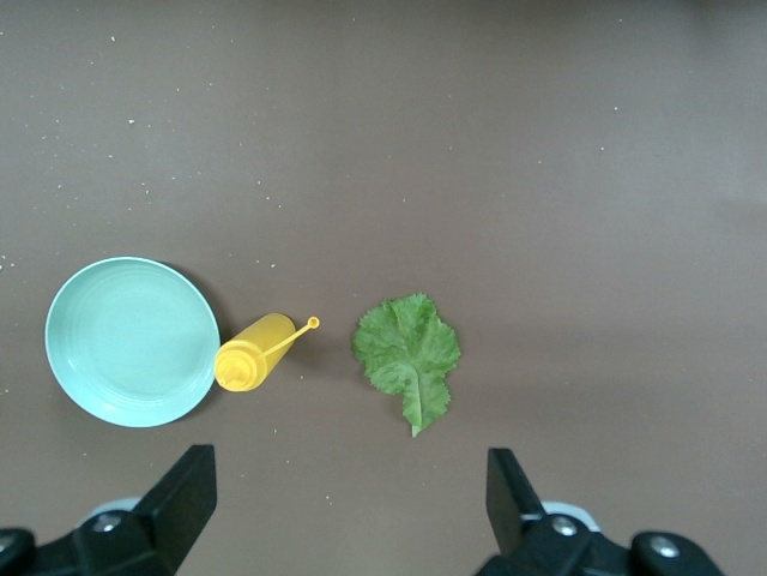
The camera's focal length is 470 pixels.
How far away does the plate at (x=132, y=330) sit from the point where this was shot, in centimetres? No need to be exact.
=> About 54 centimetres
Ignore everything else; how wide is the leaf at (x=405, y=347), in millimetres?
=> About 110 millimetres
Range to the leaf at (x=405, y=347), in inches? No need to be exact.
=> About 21 inches
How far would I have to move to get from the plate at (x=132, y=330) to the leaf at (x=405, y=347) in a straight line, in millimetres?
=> About 322 millimetres
